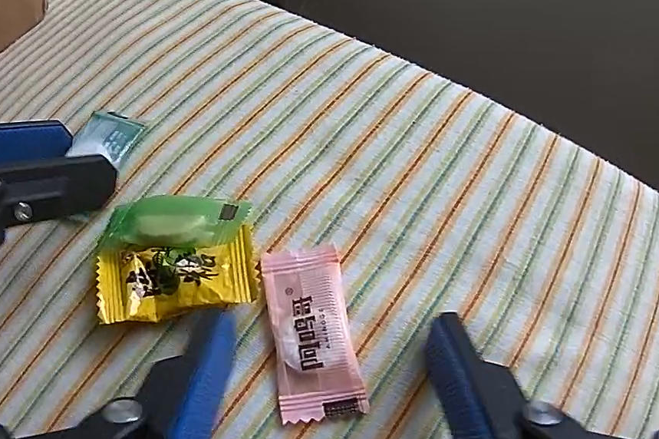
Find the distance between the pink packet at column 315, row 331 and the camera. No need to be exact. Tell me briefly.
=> Roughly 12 cm from the viewpoint.
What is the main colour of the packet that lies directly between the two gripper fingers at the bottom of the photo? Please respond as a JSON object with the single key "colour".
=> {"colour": "pink"}
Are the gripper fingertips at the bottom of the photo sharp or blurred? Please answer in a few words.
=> They are noticeably blurred.
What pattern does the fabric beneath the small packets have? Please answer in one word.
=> Striped
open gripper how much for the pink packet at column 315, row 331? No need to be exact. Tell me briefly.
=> 2 cm wide.
